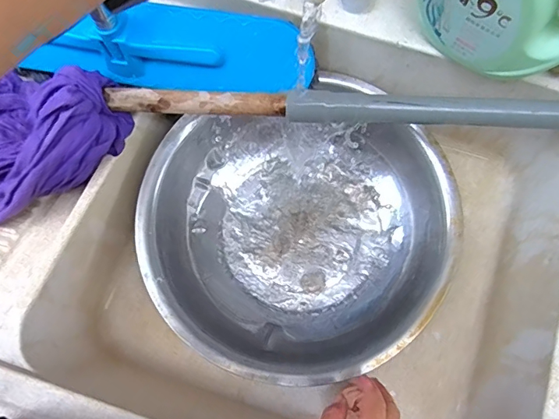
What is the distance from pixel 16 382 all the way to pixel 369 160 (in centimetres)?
53.1

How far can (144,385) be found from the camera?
0.613 meters

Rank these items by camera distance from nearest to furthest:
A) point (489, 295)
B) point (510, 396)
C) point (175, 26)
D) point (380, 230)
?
point (510, 396), point (175, 26), point (489, 295), point (380, 230)

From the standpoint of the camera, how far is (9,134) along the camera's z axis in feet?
1.769

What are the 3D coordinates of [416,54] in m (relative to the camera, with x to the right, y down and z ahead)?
(0.170, -0.192, 0.545)

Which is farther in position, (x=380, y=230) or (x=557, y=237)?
(x=380, y=230)

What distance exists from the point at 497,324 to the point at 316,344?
9.62 inches

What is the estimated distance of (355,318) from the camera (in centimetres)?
63.8

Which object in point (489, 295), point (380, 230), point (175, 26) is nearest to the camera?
point (175, 26)

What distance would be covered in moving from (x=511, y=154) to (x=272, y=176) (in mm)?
367

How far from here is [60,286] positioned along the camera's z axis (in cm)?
54.6

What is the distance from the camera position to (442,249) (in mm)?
571

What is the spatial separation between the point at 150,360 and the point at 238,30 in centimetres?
45.0

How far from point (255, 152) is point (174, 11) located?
23.8cm

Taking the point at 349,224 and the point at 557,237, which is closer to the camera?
the point at 557,237

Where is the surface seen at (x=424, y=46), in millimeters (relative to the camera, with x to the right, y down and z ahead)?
(175, -197, 530)

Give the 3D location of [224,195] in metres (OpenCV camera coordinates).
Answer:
(-0.084, -0.022, 0.702)

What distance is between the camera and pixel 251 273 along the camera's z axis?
2.227ft

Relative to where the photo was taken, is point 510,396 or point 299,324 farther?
point 299,324

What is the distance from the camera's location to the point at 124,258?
673 mm

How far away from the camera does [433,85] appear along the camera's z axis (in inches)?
22.50

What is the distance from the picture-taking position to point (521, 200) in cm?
62.2

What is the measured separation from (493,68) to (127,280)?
1.829 ft
